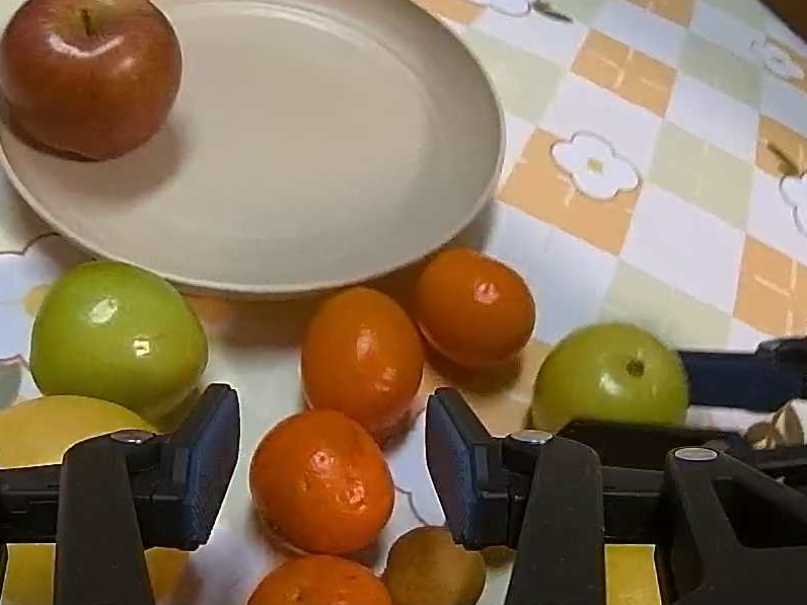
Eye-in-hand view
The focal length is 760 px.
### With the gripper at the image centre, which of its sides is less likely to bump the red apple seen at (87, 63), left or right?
right

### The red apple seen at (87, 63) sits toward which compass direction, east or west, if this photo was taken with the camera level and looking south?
east

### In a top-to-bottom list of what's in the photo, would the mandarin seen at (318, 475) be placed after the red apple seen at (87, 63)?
yes

